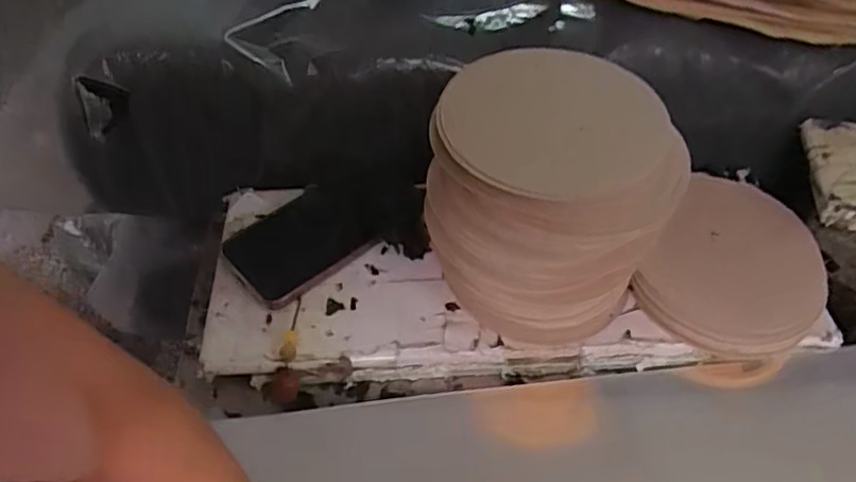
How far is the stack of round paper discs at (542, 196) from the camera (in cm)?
45.2
